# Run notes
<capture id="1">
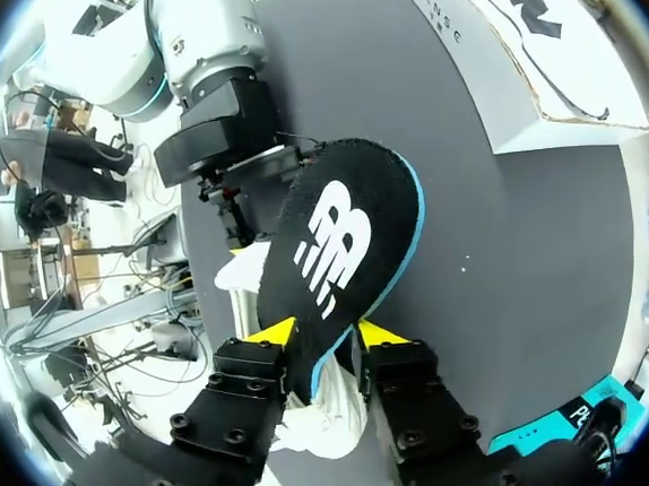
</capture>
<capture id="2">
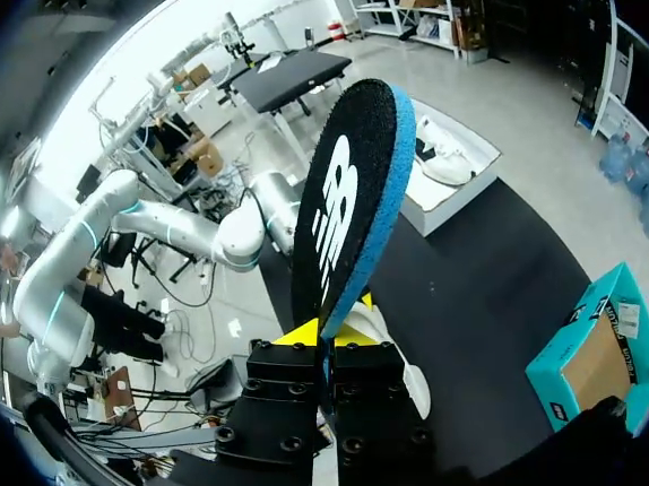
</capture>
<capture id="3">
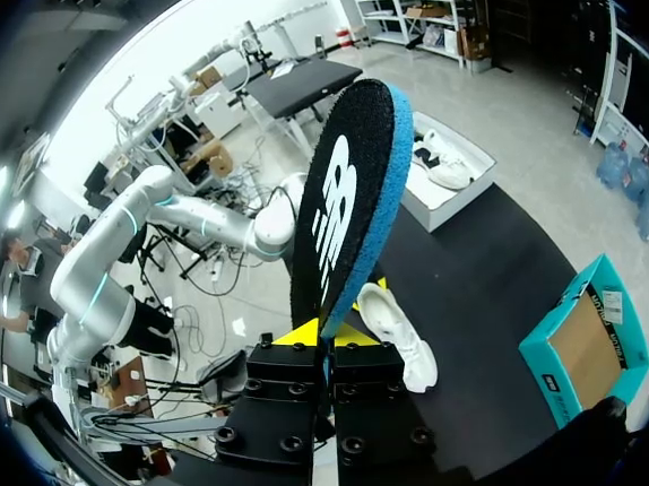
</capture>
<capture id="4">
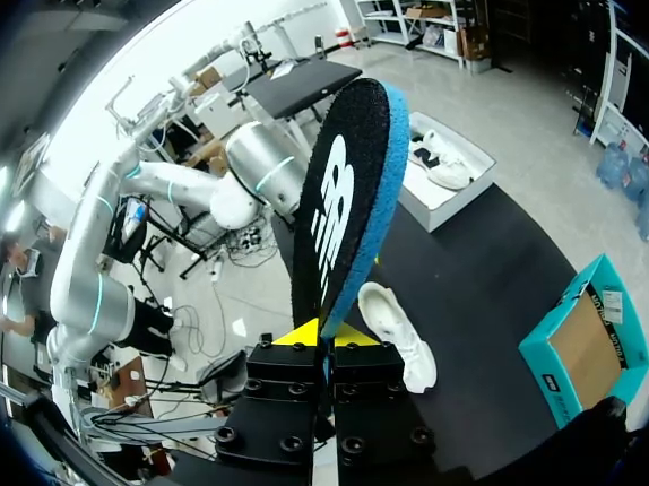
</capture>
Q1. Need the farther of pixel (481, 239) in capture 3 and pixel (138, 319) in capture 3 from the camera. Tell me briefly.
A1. The farther one is pixel (138, 319) in capture 3.

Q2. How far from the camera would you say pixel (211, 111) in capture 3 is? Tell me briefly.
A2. I'd say 2870 mm.

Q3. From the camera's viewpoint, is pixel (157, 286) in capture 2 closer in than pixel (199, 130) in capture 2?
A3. yes

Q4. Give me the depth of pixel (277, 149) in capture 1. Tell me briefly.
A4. Around 167 mm.

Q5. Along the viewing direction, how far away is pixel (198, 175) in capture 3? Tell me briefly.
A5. That's 2139 mm.

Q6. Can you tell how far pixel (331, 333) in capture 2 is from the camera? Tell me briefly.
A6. About 98 mm.

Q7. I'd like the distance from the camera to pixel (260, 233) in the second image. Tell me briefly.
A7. Estimated at 495 mm.

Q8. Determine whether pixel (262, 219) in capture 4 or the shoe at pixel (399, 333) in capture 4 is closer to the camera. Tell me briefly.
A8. It looks like the shoe at pixel (399, 333) in capture 4 is nearer.

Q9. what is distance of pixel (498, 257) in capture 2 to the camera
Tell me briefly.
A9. Maybe 441 mm.

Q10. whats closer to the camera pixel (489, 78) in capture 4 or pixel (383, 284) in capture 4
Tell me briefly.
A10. Pixel (383, 284) in capture 4.

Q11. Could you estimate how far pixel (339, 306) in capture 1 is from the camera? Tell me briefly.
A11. I'd estimate 104 mm.

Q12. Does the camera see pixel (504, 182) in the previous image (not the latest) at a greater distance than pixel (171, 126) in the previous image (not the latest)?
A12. no

